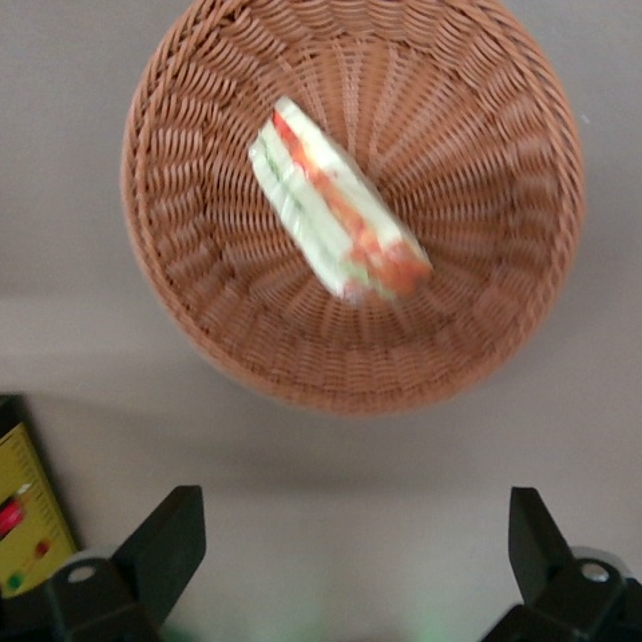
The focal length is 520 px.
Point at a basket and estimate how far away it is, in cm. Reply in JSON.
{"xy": [503, 309], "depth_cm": 36.9}
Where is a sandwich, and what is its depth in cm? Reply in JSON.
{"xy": [336, 201], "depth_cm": 27.8}
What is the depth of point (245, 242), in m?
0.380
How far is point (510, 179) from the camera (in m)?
0.360
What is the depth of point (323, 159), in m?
0.296
